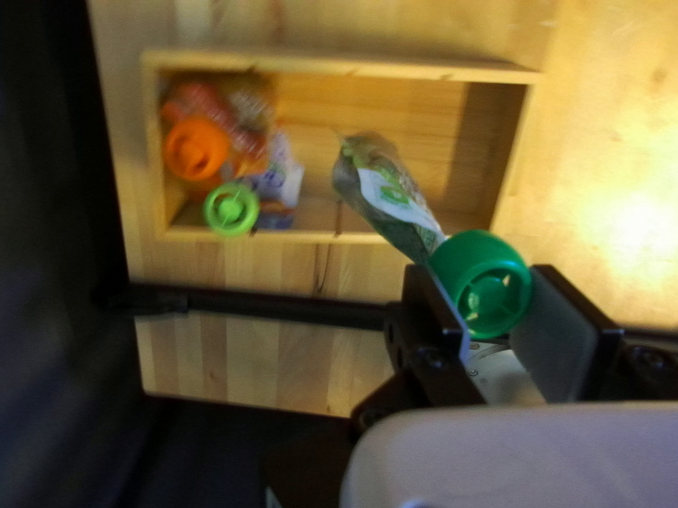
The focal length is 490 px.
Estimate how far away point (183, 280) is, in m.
0.501
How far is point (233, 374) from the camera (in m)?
0.552
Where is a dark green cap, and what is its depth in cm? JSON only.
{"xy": [483, 281], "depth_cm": 15.0}
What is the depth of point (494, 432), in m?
0.077
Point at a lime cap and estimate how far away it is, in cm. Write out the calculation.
Position in the image: (232, 209)
Edges: (202, 213), (259, 205)
Size in pixels = √((259 - 202)² + (213 - 205)²) = 58 px
True size ≈ 3.3 cm
Depth = focal length · true size / size in pixels = 490 · 3.3 / 58 = 27.9 cm
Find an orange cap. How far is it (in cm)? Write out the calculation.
Position in the image: (197, 148)
Edges: (174, 174), (215, 125)
Size in pixels = √((215 - 174)² + (174 - 125)²) = 64 px
True size ≈ 3.5 cm
Depth = focal length · true size / size in pixels = 490 · 3.5 / 64 = 26.8 cm
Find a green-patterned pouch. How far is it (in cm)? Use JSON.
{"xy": [392, 192], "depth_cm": 19.2}
